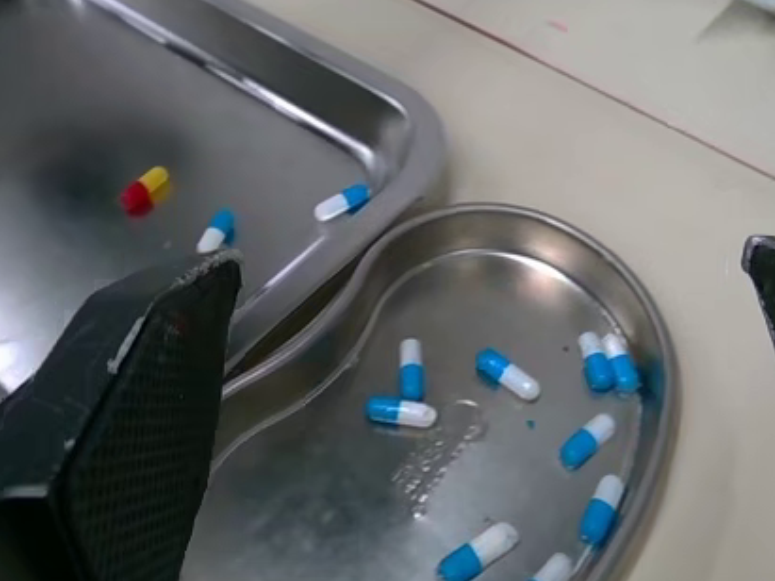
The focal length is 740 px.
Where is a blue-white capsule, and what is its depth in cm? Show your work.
Position in the image: (583, 444)
Opposite edges: (562, 462), (612, 419)
Size in the image = √((612 − 562)² + (462 − 419)²) = 66 px
Physical size ≈ 2.1 cm
Depth = focal length × physical size ÷ size in the image = 740 × 2.1 ÷ 66 = 23.5 cm
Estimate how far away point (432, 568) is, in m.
0.202
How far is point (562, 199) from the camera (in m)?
0.294
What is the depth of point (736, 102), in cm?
34.1
